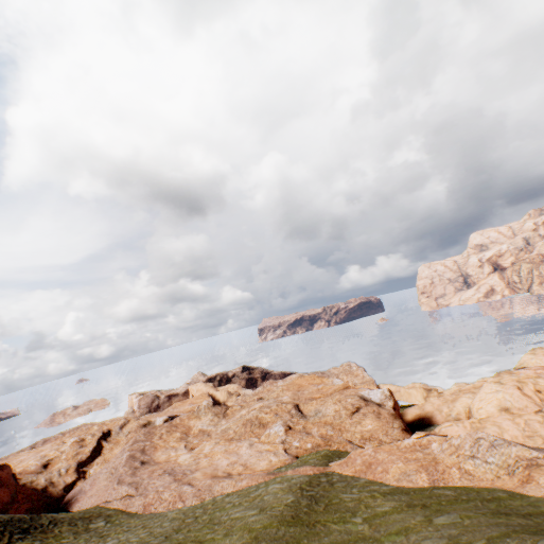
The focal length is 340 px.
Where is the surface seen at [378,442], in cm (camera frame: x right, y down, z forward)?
(1167, 1931, 3742)

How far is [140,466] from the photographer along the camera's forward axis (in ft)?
134

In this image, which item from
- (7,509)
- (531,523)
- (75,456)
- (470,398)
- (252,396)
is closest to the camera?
(531,523)

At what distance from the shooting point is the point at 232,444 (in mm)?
39584

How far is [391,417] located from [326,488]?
20105 millimetres

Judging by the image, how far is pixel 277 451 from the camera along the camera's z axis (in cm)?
3598

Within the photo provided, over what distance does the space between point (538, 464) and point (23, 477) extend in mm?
62540

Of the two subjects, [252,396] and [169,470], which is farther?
[252,396]

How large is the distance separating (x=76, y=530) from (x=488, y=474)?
29.6 metres

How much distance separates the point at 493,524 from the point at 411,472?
1012 centimetres

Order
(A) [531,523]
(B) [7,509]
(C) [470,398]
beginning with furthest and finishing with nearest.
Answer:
(C) [470,398]
(B) [7,509]
(A) [531,523]

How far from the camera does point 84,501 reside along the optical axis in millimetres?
39005

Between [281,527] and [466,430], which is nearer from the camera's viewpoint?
[281,527]

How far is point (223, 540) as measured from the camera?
16.8 m

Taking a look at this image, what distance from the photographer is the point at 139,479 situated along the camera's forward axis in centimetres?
3554

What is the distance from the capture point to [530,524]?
42.7 feet

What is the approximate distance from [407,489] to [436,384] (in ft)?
212

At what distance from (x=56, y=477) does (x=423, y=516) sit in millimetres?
54030

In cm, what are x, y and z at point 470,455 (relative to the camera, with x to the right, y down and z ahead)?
(1271, 1202, 2191)

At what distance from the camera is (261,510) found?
20.2 metres

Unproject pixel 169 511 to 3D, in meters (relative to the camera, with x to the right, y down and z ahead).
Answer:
(-8.67, 20.29, 27.18)

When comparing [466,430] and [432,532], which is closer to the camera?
[432,532]

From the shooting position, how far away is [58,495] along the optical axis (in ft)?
141
